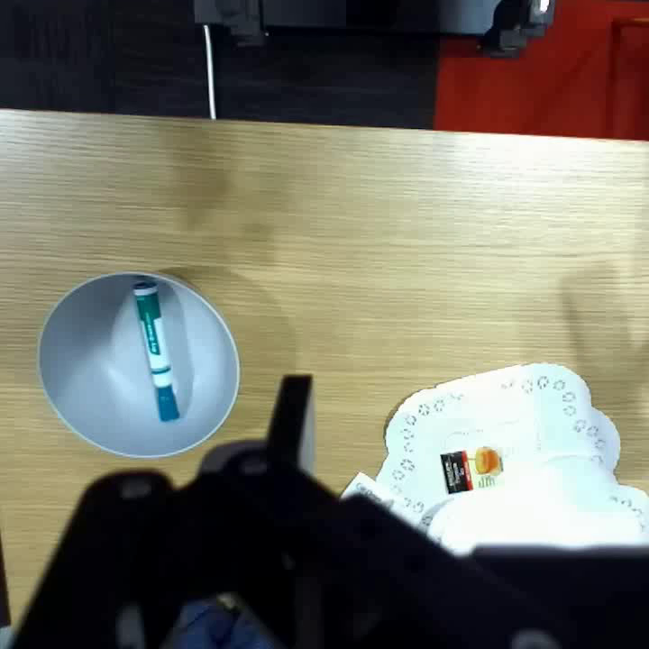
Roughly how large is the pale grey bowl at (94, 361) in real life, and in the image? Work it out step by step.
Physical size: about 16.9 cm
Edges: (39, 365), (239, 365)
Apparent size = 239 - 39 = 200 px
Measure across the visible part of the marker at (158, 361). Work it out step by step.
Physical size: about 13.5 cm
Edges: (143, 281), (170, 420)
Apparent size = sqrt((170 - 143)^2 + (420 - 281)^2) = 142 px
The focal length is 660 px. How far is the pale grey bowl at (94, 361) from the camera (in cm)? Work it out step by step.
Depth = focal length * physical size / apparent size = 660 * 16.9 / 200 = 55.8 cm
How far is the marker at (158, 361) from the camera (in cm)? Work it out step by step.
Depth = focal length * physical size / apparent size = 660 * 13.5 / 142 = 62.7 cm
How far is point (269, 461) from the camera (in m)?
0.12
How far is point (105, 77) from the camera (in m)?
1.26
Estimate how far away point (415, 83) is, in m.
1.36
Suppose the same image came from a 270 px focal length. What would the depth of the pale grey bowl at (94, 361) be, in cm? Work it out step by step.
Depth = focal length * physical size / apparent size = 270 * 16.9 / 200 = 22.8 cm
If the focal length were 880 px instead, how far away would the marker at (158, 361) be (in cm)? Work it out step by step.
Depth = focal length * physical size / apparent size = 880 * 13.5 / 142 = 83.7 cm
